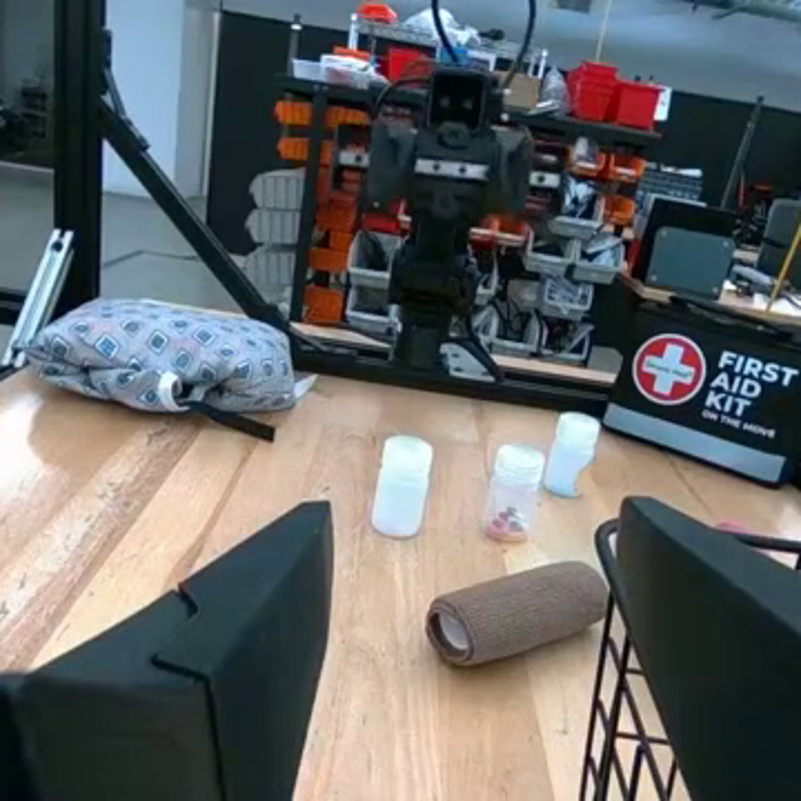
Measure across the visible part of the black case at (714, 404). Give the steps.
True span ≈ 13.3 cm
Edge pixels: (696, 457), (745, 318)
Span in pixels = √((745 - 696)² + (457 - 318)²) = 147 px
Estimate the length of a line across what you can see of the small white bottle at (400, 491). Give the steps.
True span ≈ 6.8 cm
Edge pixels: (393, 537), (410, 436)
Span in pixels = √((410 - 393)² + (537 - 436)²) = 102 px
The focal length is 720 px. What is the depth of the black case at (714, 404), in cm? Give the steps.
Distance = focal length · true span / span in pixels = 720 · 13.3 / 147 = 65.1 cm
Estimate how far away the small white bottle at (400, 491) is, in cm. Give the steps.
Distance = focal length · true span / span in pixels = 720 · 6.8 / 102 = 48.0 cm
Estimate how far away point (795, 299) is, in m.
2.448
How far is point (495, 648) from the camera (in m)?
0.354
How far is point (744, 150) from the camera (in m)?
4.566
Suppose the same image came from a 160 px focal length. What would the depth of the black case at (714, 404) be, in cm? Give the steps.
Distance = focal length · true span / span in pixels = 160 · 13.3 / 147 = 14.5 cm
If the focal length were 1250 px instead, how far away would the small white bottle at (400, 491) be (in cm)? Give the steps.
Distance = focal length · true span / span in pixels = 1250 · 6.8 / 102 = 83.3 cm
